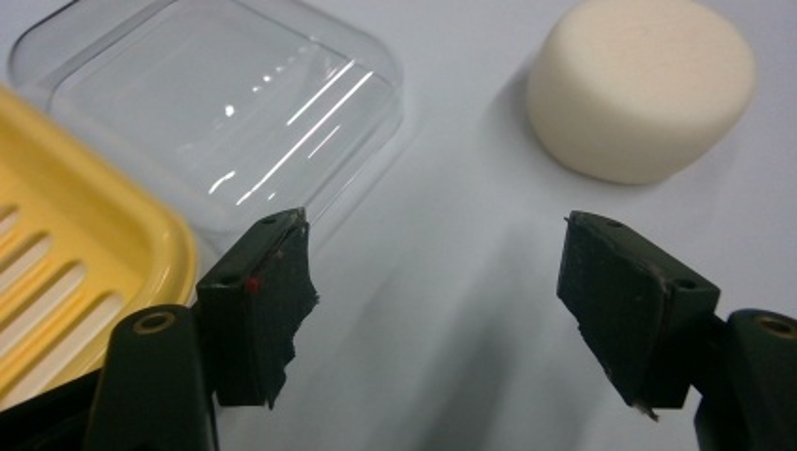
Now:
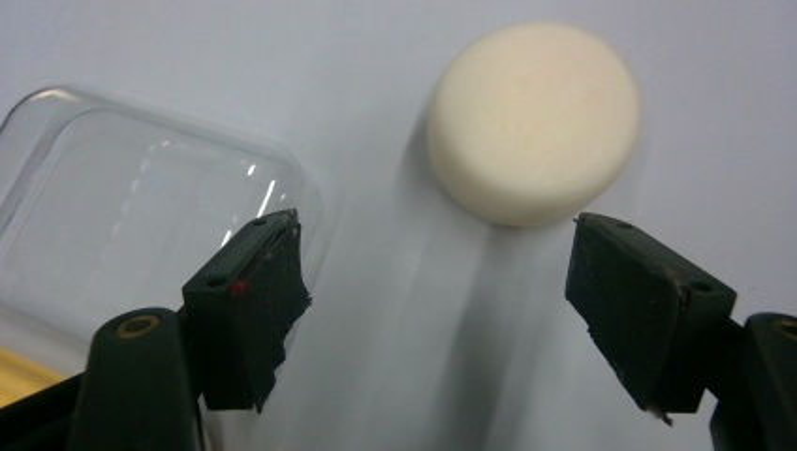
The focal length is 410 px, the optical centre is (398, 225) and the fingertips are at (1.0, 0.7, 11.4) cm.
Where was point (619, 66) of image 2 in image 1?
[734, 34]
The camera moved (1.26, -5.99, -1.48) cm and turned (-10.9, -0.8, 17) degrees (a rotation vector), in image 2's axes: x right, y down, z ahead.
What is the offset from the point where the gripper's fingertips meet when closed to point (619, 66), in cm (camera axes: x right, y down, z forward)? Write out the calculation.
Same point in image 1: (734, 34)
Lens distortion: small
With the camera's turn undone = (734, 34) rotated by (10.9, 0.8, -17) degrees = (699, -185)
Shift in y = -185 - 66 = -251 px
Pixels from centre = -185 - 225 = -410 px
Depth = (focal length * move down - pixels from centre * move ahead) / shift = (410 * (-5.99) - (-410) * (-1.48)) / (-251) = (-2455.9 - 606.8) / (-251) = -3062.7 / (-251) = 12.2 cm
Right of the camera = (x - centre x) * depth / focal length = (619 - 398) * 12.2 / 410 = 6.6 cm
Down from the camera = (y - centre y) * depth / focal length = (66 - 225) * 12.2 / 410 = -4.7 cm
Offset = (right, down, depth) - fingertips = (6.6, -4.7, 12.2) - (1.0, 0.7, 11.4) = (5.6, -5.4, 0.8) cm
Between the fingers? no
